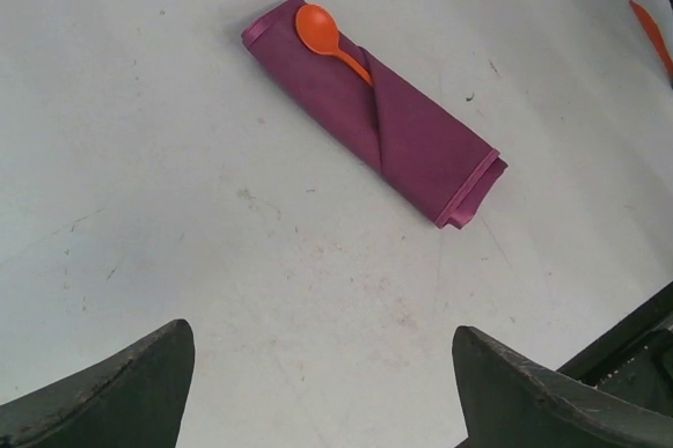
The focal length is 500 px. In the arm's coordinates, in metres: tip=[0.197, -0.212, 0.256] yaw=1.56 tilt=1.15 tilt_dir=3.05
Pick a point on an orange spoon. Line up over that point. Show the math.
Orange spoon: at (316, 28)
Where the gripper would land: (268, 384)
Gap right in the picture: about 0.033 m
Gap up in the picture: about 0.302 m
Picture right, in the arm's axes = (cos(yaw), sin(yaw)) = (cos(1.56), sin(1.56)) = (0.011, 1.000)
Picture up, in the arm's axes = (-sin(yaw), cos(yaw)) = (-1.000, 0.011)
Move = gap right * picture right + gap up * picture up = 0.033 * (0.011, 1.000) + 0.302 * (-1.000, 0.011) = (-0.302, 0.036) m
Goal = tip + move = (0.197, -0.212) + (-0.302, 0.036) = (-0.105, -0.176) m
Length of the move = sqrt((-0.302)^2 + 0.036^2) = 0.304 m
Lined up before moving (within 0.02 m)? 0.304 >= 0.02, so no
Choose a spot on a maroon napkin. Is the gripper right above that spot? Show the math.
Maroon napkin: at (432, 159)
Where the gripper would land: (268, 384)
Gap right in the picture: about 0.136 m
Gap up in the picture: about 0.190 m
Picture right, in the arm's axes = (cos(yaw), sin(yaw)) = (cos(1.56), sin(1.56)) = (0.011, 1.000)
Picture up, in the arm's axes = (-sin(yaw), cos(yaw)) = (-1.000, 0.011)
Move = gap right * picture right + gap up * picture up = 0.136 * (0.011, 1.000) + 0.190 * (-1.000, 0.011) = (-0.189, 0.138) m
Goal = tip + move = (0.197, -0.212) + (-0.189, 0.138) = (0.008, -0.074) m
Length of the move = sqrt((-0.189)^2 + 0.138^2) = 0.234 m
Lined up (within 0.02 m)? 0.234 >= 0.02, so no
